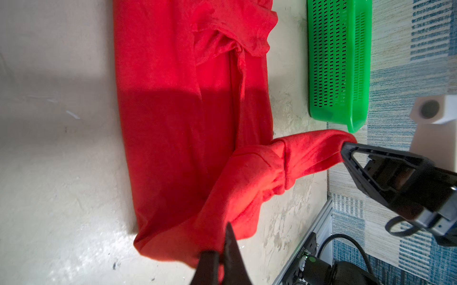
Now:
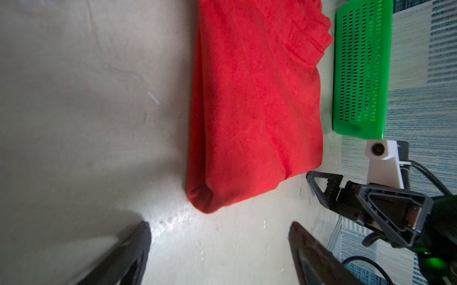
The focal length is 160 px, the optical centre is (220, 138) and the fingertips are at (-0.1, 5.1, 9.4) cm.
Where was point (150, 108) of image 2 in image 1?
[70, 122]
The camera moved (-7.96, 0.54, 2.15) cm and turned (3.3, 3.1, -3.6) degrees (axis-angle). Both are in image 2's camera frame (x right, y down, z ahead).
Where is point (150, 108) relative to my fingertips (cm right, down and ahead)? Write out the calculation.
In image 1: (70, 122)
Lens distortion: small
With the camera's turn undone = (70, 122) rotated by (-3.3, -3.1, 3.6) degrees = (55, 121)
Disparity in x = 55 - 150 = -95 px
Pixels from centre = 55 - 220 = -165 px
Depth = (focal length * move right - pixels from centre * move ahead) / disparity = (160 * (-7.96) - (-165) * 2.15) / (-95) = (-1273.6 - (-354.75)) / (-95) = -918.85 / (-95) = 9.7 cm
Right of the camera = (x - centre x) * depth / focal length = (150 - 220) * 9.7 / 160 = -4.2 cm
Down from the camera = (y - centre y) * depth / focal length = (108 - 138) * 9.7 / 160 = -1.8 cm
From the fingertips = (right, down, depth) - fingertips = (-4.2, -1.8, 9.7) - (-0.1, 5.1, 9.4) = (-4.1, -6.9, 0.3) cm
Would the fingertips close on that exact spot? no
